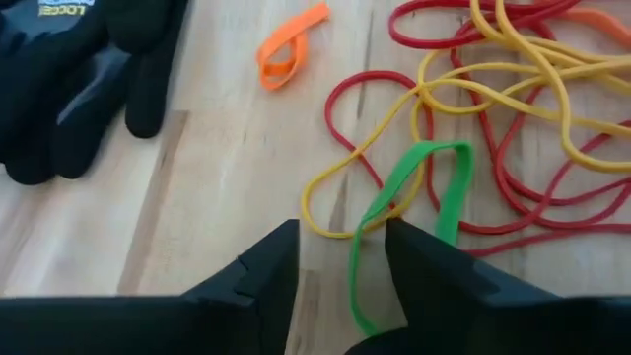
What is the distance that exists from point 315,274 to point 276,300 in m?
0.042

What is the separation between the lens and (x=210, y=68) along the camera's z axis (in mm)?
144

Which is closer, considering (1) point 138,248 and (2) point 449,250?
(2) point 449,250

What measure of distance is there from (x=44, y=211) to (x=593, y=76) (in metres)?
0.224

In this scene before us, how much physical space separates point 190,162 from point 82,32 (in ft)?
0.270

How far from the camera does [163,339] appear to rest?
35 mm

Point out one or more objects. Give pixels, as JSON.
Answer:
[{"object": "green band", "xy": [414, 198]}]

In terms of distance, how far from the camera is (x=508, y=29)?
115 mm

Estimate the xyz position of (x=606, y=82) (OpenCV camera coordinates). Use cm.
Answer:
(10.0, -3.4, 11.0)

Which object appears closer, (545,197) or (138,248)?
(545,197)

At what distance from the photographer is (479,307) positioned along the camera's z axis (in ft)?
0.187

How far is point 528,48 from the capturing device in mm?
112

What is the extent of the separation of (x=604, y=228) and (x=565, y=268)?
18 mm

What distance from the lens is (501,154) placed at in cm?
10.9

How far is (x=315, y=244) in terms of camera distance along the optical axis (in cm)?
11.3

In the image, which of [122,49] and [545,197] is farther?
[122,49]

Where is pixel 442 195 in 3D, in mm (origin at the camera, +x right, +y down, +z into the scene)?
(43, 5, 110)

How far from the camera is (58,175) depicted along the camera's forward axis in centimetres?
14.3
